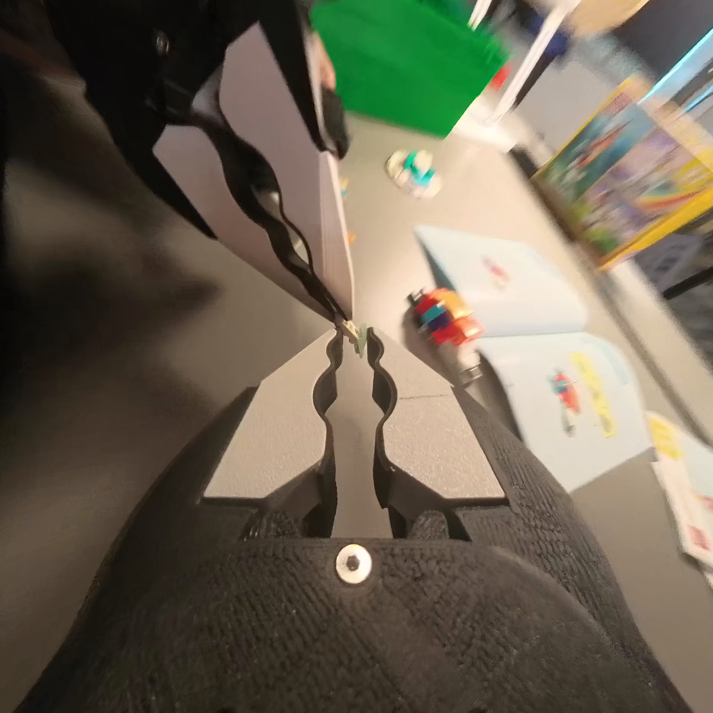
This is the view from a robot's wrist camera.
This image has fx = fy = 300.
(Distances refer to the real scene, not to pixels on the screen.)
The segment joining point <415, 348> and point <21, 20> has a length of 10.0 inches.
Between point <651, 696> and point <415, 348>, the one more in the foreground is point <651, 696>.
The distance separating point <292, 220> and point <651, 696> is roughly 5.5 inches.
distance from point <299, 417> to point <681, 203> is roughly 20.4 inches
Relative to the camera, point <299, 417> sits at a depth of 3.3 inches.
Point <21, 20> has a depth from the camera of 5.3 inches.
